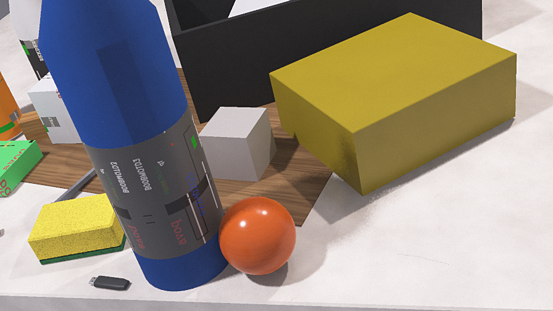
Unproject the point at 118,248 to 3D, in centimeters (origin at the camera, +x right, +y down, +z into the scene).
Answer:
(-15.4, 9.0, 58.9)

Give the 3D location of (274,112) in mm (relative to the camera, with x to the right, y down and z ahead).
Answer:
(-2, -53, 745)

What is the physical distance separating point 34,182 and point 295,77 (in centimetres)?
34.0

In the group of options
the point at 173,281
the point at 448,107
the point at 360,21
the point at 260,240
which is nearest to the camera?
the point at 260,240

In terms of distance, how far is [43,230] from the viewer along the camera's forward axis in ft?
1.926

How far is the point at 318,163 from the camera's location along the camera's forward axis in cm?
64.1

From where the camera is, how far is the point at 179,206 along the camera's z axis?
48.5cm

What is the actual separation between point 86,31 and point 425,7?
473 mm

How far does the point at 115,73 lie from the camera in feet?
1.355

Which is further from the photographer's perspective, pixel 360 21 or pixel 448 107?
pixel 360 21

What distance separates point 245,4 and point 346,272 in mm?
475

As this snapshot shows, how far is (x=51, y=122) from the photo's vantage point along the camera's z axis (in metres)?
0.771

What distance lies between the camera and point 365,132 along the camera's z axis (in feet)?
1.796

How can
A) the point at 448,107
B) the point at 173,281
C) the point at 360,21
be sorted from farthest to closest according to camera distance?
the point at 360,21 → the point at 448,107 → the point at 173,281

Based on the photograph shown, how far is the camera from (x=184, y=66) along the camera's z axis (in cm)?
71.5

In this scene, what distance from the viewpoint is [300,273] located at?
520mm

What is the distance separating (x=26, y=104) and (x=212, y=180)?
52.3 cm

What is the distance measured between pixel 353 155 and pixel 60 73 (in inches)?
10.53

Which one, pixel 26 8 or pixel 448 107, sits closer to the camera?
pixel 448 107

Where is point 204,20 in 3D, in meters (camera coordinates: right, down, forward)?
(-0.113, -0.212, 0.951)

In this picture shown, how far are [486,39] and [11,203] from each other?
2.040 feet

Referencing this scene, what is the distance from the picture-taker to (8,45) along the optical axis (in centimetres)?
115.1

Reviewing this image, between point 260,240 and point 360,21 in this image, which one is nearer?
point 260,240
